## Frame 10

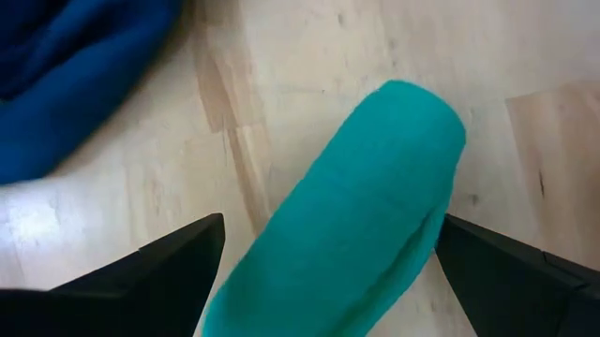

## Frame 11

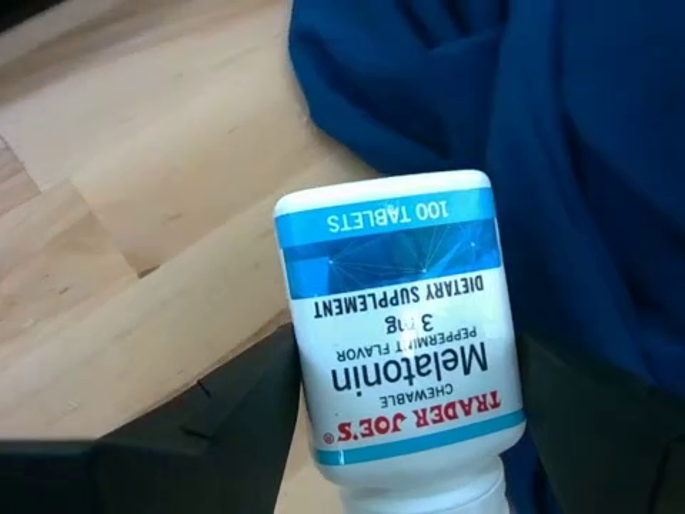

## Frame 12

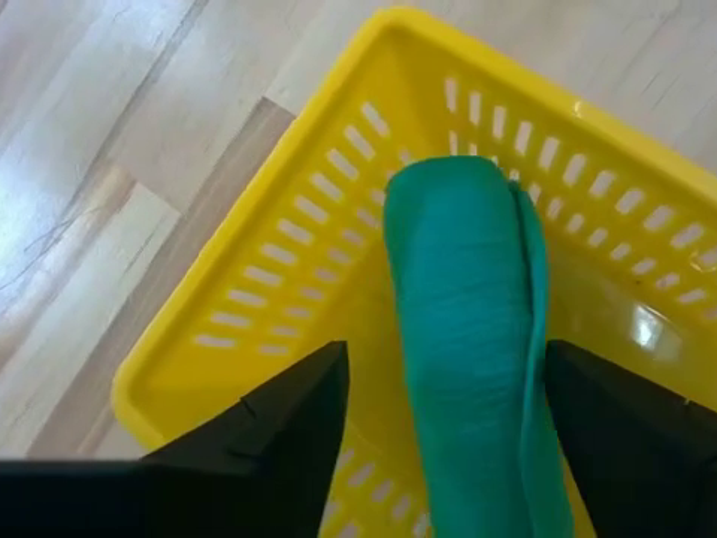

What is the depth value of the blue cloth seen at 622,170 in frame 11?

9.8 cm

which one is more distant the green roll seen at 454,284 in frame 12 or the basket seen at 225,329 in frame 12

The basket

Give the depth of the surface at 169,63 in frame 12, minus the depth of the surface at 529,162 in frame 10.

8.7 cm

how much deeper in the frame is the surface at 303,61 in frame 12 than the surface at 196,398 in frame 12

5.1 cm

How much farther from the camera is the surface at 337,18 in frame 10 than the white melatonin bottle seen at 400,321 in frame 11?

2.3 cm

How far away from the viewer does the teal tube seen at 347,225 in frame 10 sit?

9.5 cm

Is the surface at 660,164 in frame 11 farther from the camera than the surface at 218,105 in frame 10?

No

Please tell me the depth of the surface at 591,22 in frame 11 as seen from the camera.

9.7 cm

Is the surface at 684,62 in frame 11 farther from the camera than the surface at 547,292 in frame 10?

Yes

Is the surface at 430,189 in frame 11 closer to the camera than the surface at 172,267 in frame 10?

No

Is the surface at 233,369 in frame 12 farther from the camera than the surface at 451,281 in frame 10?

Yes

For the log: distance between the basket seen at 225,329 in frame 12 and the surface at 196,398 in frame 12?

1.9 cm

